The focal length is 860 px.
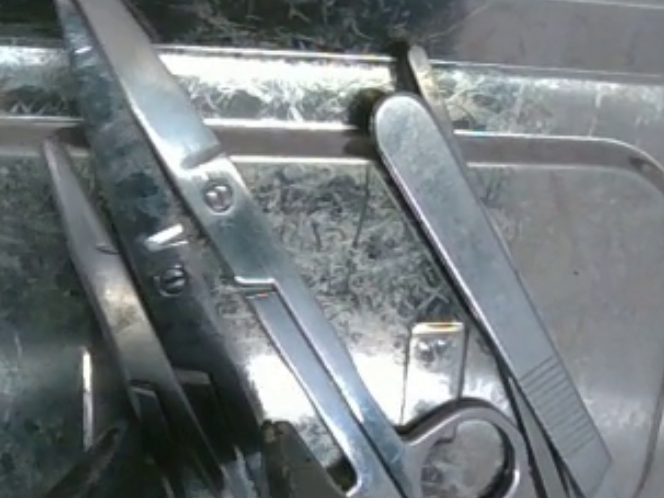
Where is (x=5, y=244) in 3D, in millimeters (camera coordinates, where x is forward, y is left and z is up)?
(135, 53, 1)

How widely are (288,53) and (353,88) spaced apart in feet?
0.043

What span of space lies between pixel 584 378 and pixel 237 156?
0.279 feet

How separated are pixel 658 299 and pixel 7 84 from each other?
131 mm

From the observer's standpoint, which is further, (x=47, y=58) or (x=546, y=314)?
(x=546, y=314)

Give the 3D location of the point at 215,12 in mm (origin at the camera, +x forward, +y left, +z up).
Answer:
(139, 19, 38)

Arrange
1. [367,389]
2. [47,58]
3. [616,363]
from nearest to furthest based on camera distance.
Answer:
[47,58], [367,389], [616,363]

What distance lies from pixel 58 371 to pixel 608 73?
4.47 inches

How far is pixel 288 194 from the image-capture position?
14.8 centimetres

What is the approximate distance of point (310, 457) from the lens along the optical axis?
0.123 m

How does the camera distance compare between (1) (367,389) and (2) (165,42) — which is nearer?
(2) (165,42)

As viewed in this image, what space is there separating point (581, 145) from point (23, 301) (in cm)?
10.6

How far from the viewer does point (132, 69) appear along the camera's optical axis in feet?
0.429

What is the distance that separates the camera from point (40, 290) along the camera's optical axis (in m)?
0.139

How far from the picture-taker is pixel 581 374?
176 millimetres

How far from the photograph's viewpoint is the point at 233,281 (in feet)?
0.465

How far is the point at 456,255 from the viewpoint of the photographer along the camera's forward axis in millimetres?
161

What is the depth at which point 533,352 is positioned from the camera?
6.72 inches

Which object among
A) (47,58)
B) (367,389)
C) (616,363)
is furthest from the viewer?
(616,363)

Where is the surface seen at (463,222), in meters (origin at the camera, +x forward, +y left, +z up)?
(0.160, -0.024, 0.005)

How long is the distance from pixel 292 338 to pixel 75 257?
1.56 inches

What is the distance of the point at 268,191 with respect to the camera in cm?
14.7

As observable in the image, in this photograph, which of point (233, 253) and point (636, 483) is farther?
point (636, 483)
